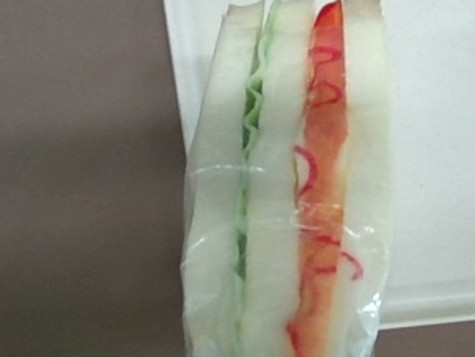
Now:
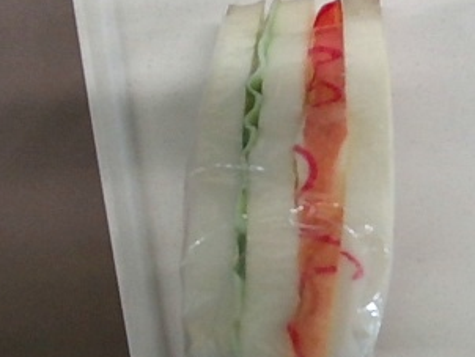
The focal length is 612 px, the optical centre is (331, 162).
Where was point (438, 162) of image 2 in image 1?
[435, 115]
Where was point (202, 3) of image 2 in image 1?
[257, 2]
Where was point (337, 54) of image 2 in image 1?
moved
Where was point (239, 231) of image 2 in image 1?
moved
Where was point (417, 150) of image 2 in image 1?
[420, 106]
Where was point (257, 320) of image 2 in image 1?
moved
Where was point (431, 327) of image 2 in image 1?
[435, 243]
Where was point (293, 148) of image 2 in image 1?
moved
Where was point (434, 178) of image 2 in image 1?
[433, 127]
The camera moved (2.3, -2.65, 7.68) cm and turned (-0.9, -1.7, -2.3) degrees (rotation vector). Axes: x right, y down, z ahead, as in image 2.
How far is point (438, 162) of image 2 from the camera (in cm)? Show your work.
Match in image 1: (435, 115)
Lens distortion: small
With the camera's turn undone = (435, 115) rotated by (0.9, 1.7, 2.3) degrees = (456, 110)
Parallax in y = 110 - 162 = -52 px
Pixels from centre = 110 - 162 = -52 px
Depth = (focal length · move down - pixels from centre · move ahead) / parallax = (612 · (-2.65) - (-52) · 7.68) / (-52) = (-1621.8 - (-399.36)) / (-52) = -1222.44 / (-52) = 23.5 cm
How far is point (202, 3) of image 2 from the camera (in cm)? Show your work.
Match in image 1: (257, 2)
Lens distortion: small
With the camera's turn undone = (257, 2) rotated by (0.9, 1.7, 2.3) degrees = (282, -10)
Parallax in x = 282 - 202 = 80 px
Pixels from centre = 282 - 331 = -49 px
Depth = (focal length · move right - pixels from centre · move ahead) / parallax = (612 · 2.3 - (-49) · 7.68) / 80 = (1407.6 - (-376.32)) / 80 = 1783.92 / 80 = 22.3 cm
